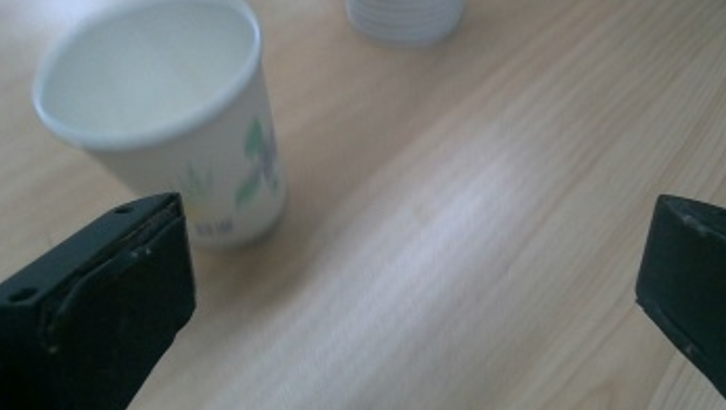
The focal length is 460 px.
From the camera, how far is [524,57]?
10.12 inches

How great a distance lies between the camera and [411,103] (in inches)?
9.57

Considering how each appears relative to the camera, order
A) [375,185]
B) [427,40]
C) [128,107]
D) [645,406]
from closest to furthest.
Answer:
[645,406], [128,107], [375,185], [427,40]

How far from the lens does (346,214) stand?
206 millimetres

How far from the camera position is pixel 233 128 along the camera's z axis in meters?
0.153

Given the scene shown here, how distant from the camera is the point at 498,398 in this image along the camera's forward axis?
6.17 inches

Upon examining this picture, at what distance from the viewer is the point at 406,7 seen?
0.817 ft

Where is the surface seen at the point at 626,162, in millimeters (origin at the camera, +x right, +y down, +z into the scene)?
(126, -21, 210)

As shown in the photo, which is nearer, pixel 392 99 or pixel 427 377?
pixel 427 377

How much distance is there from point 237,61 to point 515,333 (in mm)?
149

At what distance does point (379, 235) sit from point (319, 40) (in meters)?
0.144

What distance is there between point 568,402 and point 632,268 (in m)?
0.064

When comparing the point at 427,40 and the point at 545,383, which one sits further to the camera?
the point at 427,40

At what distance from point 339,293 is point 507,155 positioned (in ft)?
0.344

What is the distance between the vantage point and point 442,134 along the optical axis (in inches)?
9.00

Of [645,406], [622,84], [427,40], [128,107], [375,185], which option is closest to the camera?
[645,406]

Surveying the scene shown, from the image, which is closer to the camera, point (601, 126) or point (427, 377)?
point (427, 377)

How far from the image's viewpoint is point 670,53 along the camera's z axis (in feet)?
0.823

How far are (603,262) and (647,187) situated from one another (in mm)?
49

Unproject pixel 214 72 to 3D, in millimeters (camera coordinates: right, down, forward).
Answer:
(-58, -52, 181)

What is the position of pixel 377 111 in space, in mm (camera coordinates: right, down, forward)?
(8, -49, 242)

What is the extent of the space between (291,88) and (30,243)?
0.145 m

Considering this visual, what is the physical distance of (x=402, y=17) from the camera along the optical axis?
254 millimetres
